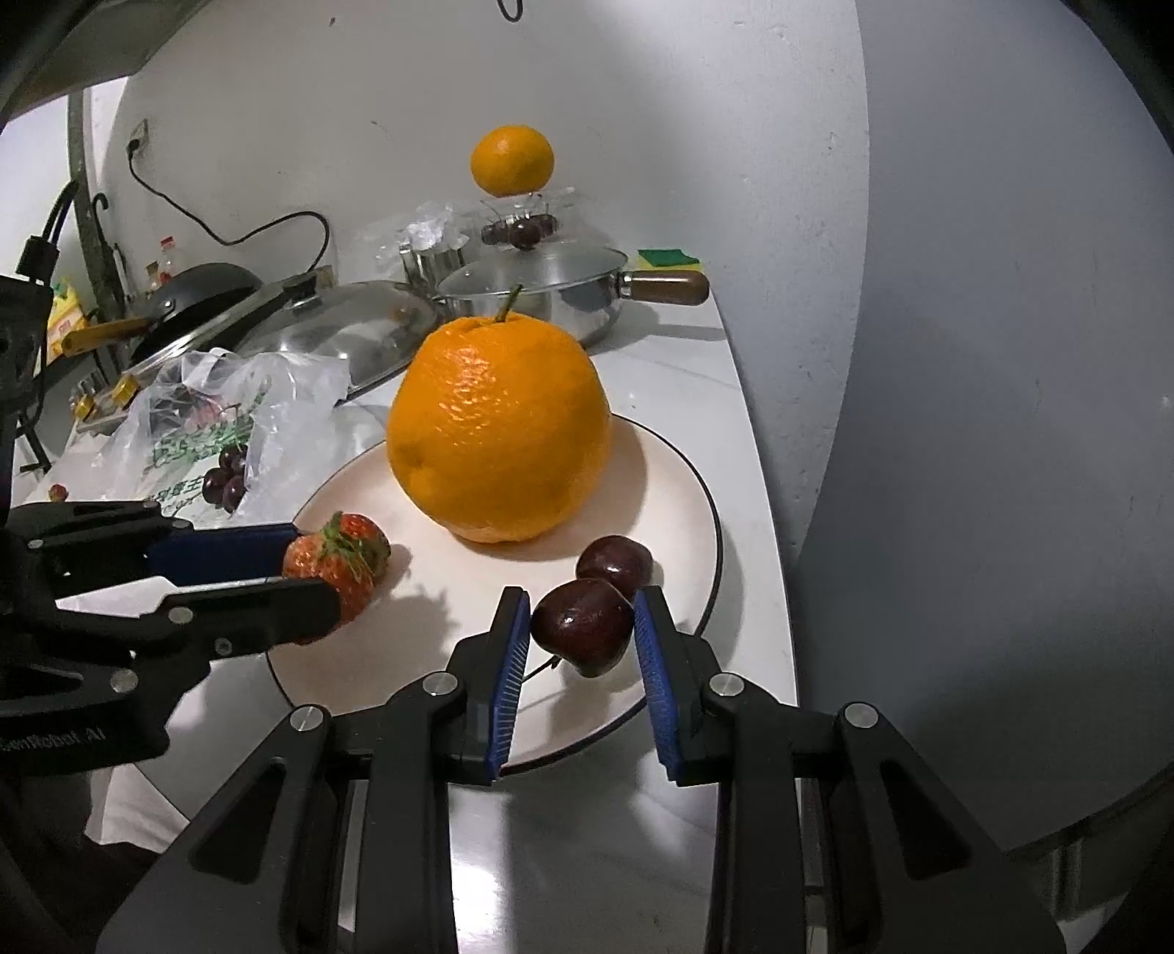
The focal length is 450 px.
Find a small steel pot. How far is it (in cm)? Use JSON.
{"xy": [577, 286], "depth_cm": 31.2}
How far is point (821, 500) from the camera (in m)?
0.522
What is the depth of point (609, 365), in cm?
34.1
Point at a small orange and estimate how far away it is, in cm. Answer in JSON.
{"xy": [511, 160], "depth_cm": 39.1}
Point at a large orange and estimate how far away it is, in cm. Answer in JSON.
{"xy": [499, 422], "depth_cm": 14.6}
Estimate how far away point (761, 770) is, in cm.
5.5
